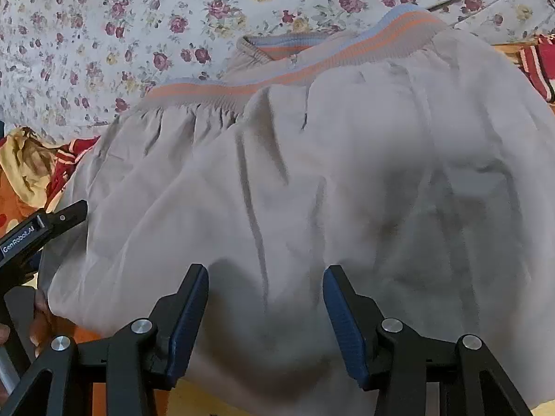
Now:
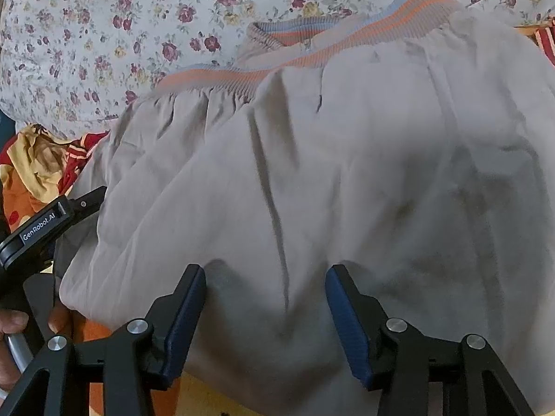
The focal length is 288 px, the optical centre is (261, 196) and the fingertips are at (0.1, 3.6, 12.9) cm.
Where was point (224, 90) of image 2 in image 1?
[212, 106]
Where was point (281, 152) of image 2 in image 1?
[270, 168]
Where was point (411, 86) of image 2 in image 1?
[393, 106]
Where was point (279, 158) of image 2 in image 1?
[266, 174]
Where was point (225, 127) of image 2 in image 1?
[213, 144]
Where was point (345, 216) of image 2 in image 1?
[329, 229]
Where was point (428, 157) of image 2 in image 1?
[410, 177]
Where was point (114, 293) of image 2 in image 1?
[105, 302]
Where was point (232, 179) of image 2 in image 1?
[219, 195]
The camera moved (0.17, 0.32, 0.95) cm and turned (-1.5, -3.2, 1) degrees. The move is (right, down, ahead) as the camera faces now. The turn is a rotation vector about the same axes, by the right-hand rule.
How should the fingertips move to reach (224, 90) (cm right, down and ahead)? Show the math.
Same point in image 1: (212, 106)
Lens distortion: small
With the camera's turn undone = (212, 106) rotated by (1.5, 3.2, -1) degrees = (226, 99)
Shift in y = 99 - 90 = 9 px, too small to triangulate
Depth ≈ 24.0 cm
Right of the camera ≈ -3.3 cm
Down from the camera ≈ -9.3 cm
From the fingertips = (right, down, depth) - fingertips = (-3.3, -9.3, 24.0) - (0.1, 3.6, 12.9) = (-3.4, -12.9, 11.1) cm
Between the fingers? no
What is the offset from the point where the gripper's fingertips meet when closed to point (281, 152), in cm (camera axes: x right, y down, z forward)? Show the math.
Same point in image 1: (270, 168)
Lens distortion: small
With the camera's turn undone = (270, 168) rotated by (1.5, 3.2, -1) degrees = (286, 160)
Shift in y = 160 - 152 = 8 px, too small to triangulate
Depth ≈ 15.7 cm
Right of the camera = (x - centre x) · depth / focal length = (281 - 261) · 15.7 / 288 = 1.1 cm
Down from the camera = (y - centre y) · depth / focal length = (152 - 196) · 15.7 / 288 = -2.4 cm
From the fingertips = (right, down, depth) - fingertips = (1.1, -2.4, 15.7) - (0.1, 3.6, 12.9) = (1.0, -6.0, 2.8) cm
Between the fingers? no
